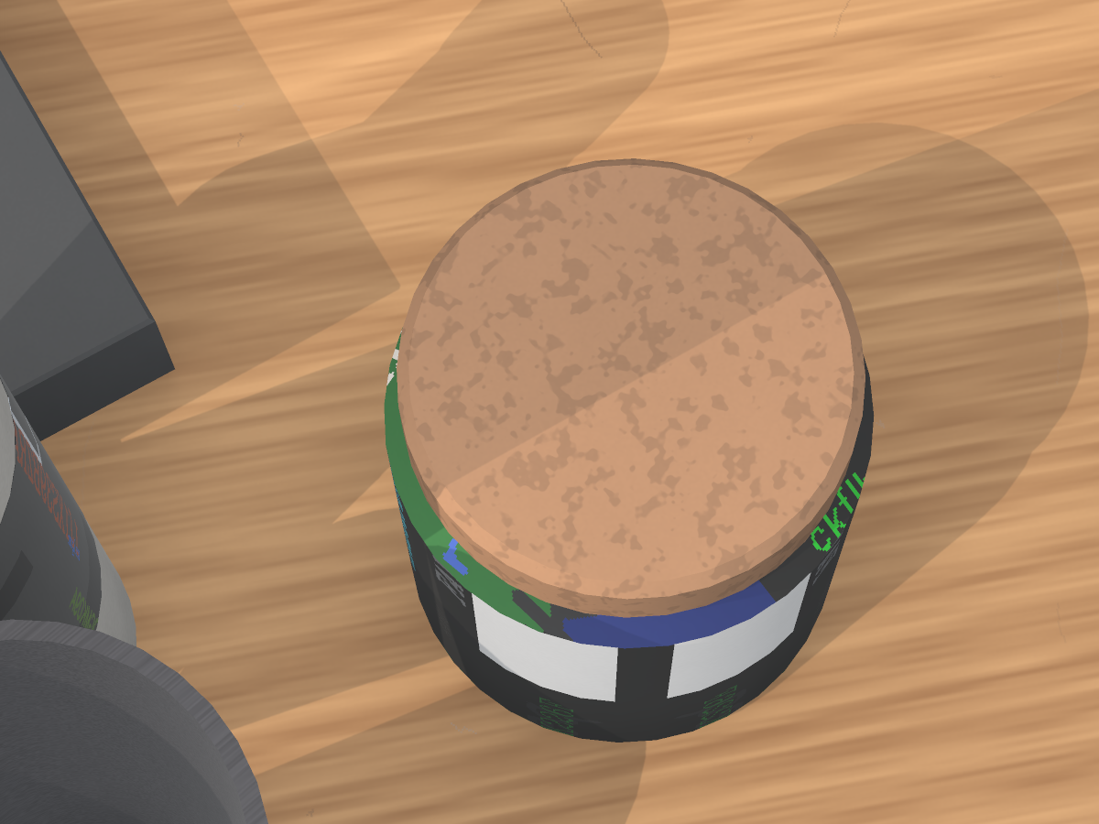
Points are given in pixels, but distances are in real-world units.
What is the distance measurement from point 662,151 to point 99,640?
0.192m

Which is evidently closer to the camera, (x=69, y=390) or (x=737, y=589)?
(x=737, y=589)

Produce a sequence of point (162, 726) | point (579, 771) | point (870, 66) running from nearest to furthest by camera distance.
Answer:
point (162, 726) → point (579, 771) → point (870, 66)

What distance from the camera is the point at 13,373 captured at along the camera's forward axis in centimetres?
49.1

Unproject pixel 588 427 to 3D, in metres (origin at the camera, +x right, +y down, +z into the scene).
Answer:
(0.006, 0.002, 0.414)

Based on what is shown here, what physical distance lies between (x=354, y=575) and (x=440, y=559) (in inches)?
3.20

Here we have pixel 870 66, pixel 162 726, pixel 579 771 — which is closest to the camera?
pixel 162 726

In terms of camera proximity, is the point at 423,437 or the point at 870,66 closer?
the point at 423,437

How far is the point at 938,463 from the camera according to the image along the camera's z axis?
512 millimetres

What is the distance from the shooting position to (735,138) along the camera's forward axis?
535mm

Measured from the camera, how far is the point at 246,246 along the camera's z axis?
0.528 m

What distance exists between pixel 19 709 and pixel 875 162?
21.2 centimetres

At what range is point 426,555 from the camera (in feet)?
1.433

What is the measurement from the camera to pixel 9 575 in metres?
0.403

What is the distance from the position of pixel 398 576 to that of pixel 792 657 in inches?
3.00

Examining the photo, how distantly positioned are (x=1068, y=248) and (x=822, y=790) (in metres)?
0.120

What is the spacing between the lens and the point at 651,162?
1.410ft

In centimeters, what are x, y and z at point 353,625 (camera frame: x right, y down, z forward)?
(-3.7, 4.0, 50.3)

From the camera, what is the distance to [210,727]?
0.383 metres

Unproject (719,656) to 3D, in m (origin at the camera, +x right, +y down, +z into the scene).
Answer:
(0.028, 0.040, 0.440)

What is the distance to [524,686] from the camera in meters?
0.465

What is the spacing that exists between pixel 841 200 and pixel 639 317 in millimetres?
122

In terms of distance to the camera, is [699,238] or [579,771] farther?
[579,771]
